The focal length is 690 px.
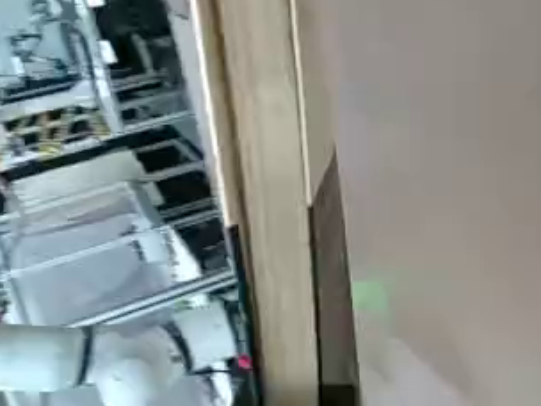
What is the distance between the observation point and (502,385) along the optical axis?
67.0cm

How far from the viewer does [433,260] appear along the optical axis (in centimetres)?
74.1

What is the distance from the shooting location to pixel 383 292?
0.92 m

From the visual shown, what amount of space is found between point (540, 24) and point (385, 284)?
1.649 ft

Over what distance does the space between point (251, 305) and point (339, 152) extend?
31.82 inches

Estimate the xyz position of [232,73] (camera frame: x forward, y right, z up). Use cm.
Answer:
(11.7, -0.6, 2.2)

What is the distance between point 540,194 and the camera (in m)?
0.52

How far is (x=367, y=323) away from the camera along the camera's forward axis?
1.02 m

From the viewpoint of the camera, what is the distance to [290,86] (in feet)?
0.39

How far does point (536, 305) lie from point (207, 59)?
1.723 feet

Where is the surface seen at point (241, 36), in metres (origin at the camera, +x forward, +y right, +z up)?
(0.115, -0.005, 0.028)

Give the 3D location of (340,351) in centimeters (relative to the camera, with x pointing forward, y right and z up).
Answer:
(15.6, 1.6, -3.3)

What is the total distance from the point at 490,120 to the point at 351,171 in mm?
353

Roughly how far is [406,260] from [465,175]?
0.688ft

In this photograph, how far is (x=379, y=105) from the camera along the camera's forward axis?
0.76m

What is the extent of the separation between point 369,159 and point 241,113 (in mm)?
729

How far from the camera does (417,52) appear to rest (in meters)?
0.64

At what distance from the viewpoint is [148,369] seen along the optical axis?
122.4 centimetres
